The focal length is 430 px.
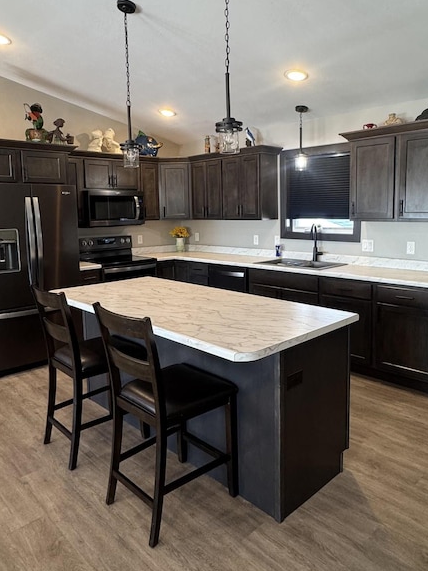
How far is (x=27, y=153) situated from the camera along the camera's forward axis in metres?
4.18

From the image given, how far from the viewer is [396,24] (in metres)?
2.77

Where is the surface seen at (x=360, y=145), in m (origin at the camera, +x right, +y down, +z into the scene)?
(1.34, -1.29, 3.87)

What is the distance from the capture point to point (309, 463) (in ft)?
7.61

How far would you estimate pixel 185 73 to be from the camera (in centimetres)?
404

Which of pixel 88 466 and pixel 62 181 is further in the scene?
pixel 62 181

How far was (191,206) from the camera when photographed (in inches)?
227

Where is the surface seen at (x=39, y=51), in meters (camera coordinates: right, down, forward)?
(-1.64, -2.20, 3.97)

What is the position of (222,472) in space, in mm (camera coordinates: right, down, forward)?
(50, 1036, 2507)

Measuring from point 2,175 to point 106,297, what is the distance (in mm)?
2058

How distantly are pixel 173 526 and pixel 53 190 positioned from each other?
10.8ft

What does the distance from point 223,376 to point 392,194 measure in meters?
2.41

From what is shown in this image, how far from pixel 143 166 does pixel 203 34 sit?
2.51 m

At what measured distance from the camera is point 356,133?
151 inches

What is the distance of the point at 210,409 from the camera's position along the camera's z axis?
6.99 ft

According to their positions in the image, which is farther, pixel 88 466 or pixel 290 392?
pixel 88 466

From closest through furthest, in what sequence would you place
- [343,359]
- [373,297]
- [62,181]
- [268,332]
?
[268,332]
[343,359]
[373,297]
[62,181]

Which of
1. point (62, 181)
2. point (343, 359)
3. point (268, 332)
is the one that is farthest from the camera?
point (62, 181)

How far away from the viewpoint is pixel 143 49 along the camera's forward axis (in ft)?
12.1

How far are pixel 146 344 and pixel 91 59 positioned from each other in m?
3.30

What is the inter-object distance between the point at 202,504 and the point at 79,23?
3545mm

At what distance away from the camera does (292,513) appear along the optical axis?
7.44ft
